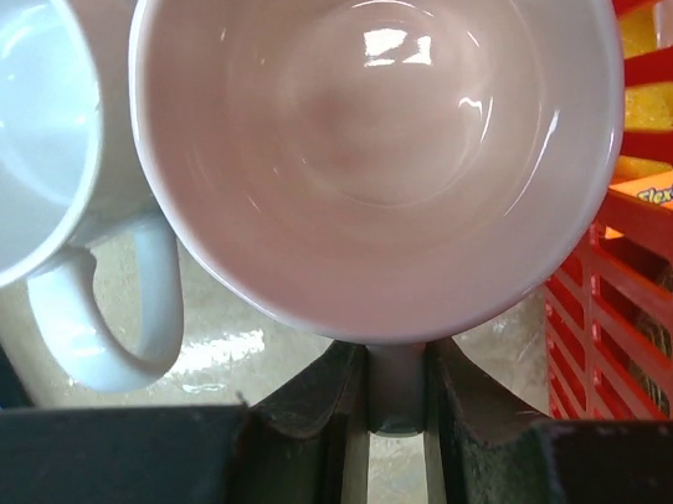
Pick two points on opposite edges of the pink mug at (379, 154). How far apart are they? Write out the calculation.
Actual size ≈ 8.8 cm
Edges: (138, 154), (617, 154)
Size in the image = 617 − 138 = 479 px
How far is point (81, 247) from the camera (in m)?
0.121
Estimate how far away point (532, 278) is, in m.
0.095
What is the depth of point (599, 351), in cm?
14.0
